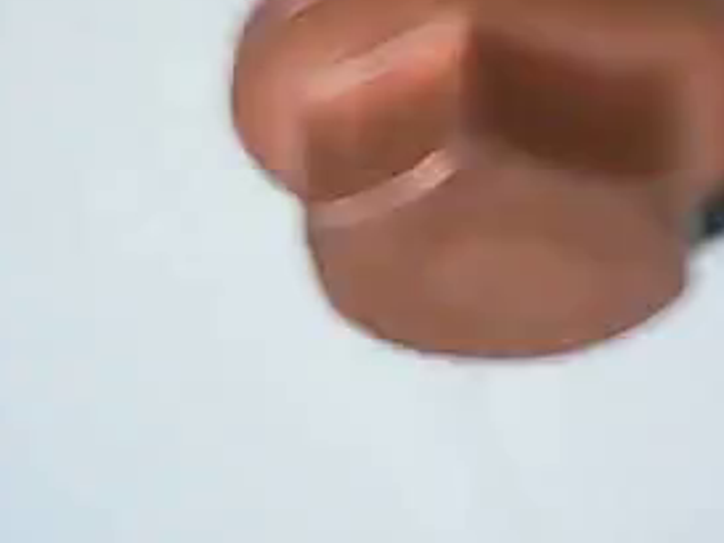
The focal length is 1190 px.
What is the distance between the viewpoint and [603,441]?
28.0 cm

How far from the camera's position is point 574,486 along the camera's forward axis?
274 millimetres

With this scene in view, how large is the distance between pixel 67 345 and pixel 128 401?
17 mm

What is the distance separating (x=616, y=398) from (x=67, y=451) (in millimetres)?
127

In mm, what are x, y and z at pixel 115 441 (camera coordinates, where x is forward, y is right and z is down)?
(235, -49, 34)

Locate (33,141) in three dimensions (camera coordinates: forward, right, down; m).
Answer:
(0.247, -0.069, -0.028)

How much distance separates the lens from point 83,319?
0.791ft

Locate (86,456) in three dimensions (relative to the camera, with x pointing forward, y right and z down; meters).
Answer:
(0.231, -0.054, 0.037)

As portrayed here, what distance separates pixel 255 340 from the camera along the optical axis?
25.5 cm

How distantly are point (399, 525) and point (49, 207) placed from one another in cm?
9.9

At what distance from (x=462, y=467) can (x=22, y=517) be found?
95 millimetres

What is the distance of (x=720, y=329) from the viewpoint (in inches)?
11.48

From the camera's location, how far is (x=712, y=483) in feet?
0.941

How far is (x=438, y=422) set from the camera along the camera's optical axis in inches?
10.46

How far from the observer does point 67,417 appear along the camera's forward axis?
0.763 ft

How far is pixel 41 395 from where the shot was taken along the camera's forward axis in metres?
0.232
